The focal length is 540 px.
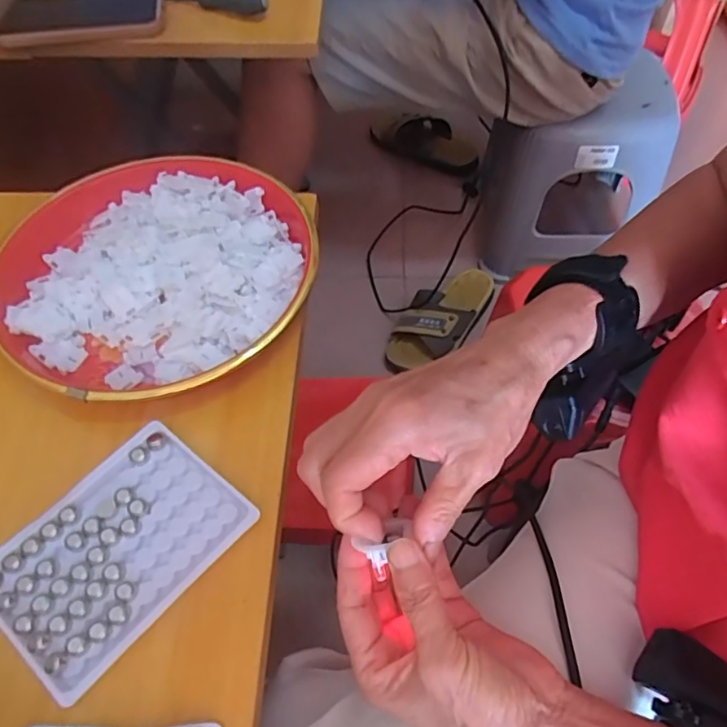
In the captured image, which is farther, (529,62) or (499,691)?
(529,62)

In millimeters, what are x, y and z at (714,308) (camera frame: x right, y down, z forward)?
(165, -25, 244)

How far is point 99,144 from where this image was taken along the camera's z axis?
940mm

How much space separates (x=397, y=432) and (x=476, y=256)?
2.942 feet

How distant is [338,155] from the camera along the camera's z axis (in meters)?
1.265

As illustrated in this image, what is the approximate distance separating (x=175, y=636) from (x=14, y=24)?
58.0cm

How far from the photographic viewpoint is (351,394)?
856 millimetres

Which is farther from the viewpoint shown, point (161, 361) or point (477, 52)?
point (477, 52)

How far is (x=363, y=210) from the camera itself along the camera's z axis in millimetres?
1259

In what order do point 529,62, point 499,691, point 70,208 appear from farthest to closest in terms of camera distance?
point 529,62 → point 70,208 → point 499,691

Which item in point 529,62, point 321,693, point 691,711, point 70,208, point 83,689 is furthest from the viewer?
point 529,62

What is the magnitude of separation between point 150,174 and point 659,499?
43.8 cm

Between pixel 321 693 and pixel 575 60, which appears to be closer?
pixel 321 693

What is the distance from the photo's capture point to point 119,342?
0.384 m

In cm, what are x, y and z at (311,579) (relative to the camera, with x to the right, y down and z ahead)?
(-7.6, 32.7, 78.2)

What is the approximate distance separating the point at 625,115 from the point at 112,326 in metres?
0.814

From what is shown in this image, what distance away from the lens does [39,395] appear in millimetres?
360

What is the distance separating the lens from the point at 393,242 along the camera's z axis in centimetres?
109.4

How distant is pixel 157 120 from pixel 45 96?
0.181 metres

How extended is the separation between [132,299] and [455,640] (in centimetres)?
30.8

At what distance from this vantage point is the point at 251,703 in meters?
0.255

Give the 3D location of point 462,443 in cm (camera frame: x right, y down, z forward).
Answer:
(4.6, 3.7, 23.7)

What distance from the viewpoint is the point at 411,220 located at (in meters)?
1.118
